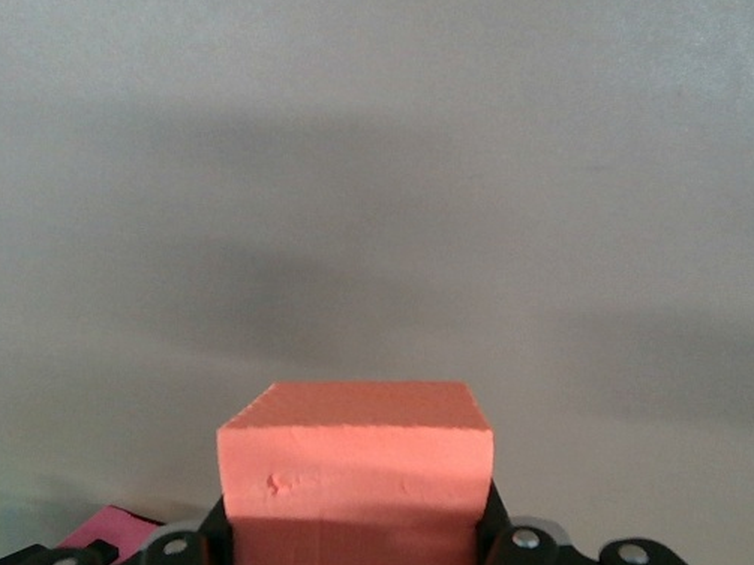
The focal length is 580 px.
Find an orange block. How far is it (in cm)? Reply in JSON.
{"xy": [356, 483], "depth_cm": 12.2}
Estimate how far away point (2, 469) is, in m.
0.475
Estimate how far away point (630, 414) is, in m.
0.356
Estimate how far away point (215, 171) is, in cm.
36.0
